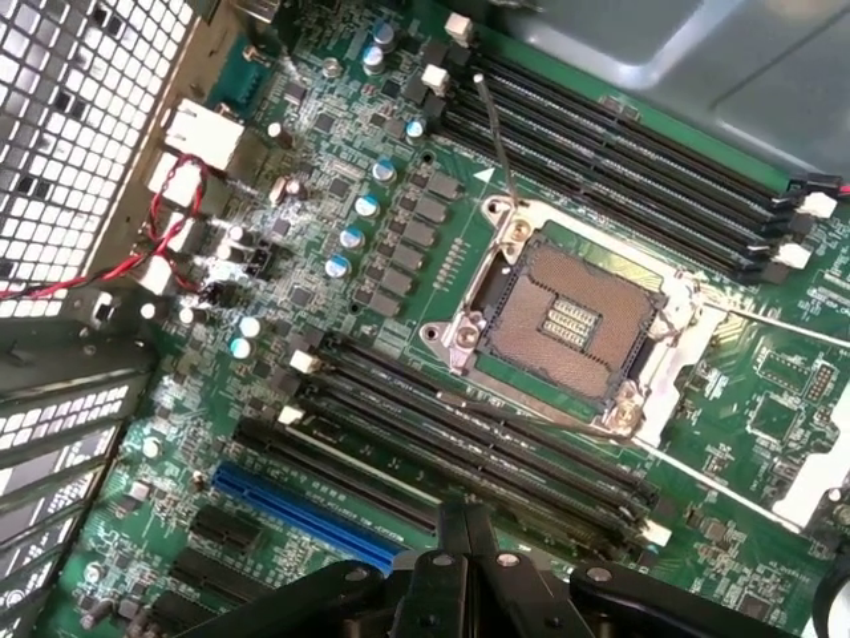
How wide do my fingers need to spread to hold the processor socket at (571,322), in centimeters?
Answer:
roughly 5.9 cm
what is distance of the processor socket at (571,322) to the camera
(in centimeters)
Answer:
Roughly 20.9 cm from the viewpoint.
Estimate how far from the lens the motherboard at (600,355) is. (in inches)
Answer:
Approximately 8.2 in.
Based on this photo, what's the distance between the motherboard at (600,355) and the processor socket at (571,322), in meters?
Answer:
Estimated: 0.017 m.
